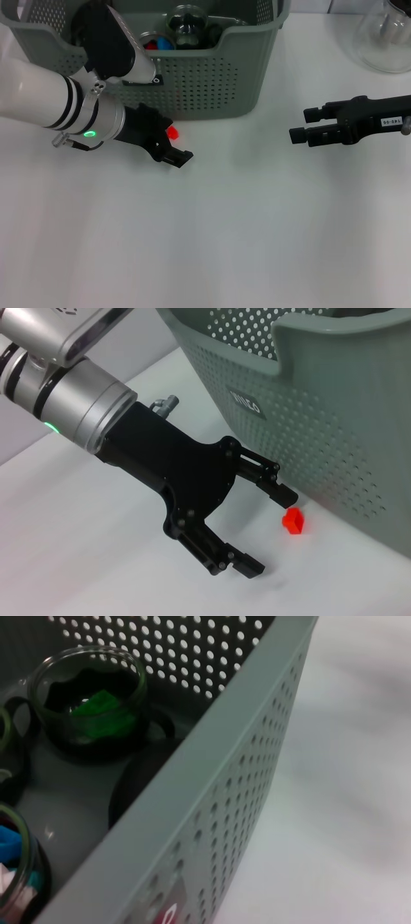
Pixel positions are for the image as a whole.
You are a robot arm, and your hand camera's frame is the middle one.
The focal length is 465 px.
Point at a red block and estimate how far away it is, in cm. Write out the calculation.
Pixel: (292, 521)
Edges: (293, 508), (293, 534)
Apparent span = 534 - 508 = 26 px
True span ≈ 2.2 cm
Distance = focal length × true span / apparent span = 465 × 2.2 / 26 = 39.3 cm
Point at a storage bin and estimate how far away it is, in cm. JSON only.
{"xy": [401, 439], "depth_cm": 21.9}
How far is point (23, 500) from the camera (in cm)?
61.0
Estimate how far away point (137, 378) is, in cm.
76.1
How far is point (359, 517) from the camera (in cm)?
32.5
